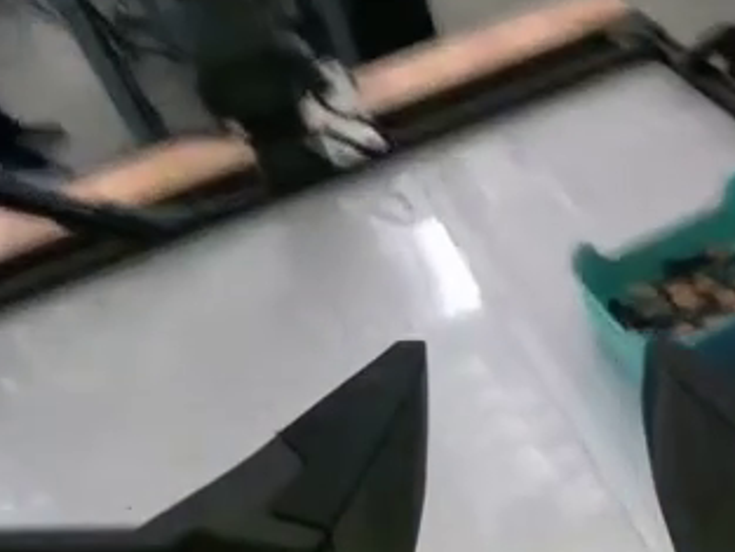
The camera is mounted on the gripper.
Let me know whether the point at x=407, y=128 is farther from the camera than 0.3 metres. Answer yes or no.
yes
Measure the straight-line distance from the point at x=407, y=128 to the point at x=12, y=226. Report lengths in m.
0.412 metres
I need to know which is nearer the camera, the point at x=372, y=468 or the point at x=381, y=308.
the point at x=372, y=468
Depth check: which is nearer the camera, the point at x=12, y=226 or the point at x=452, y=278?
the point at x=452, y=278
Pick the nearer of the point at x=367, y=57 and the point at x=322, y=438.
the point at x=322, y=438
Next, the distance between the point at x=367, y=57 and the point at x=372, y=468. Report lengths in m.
2.531 metres
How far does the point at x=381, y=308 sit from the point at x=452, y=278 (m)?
0.057 metres
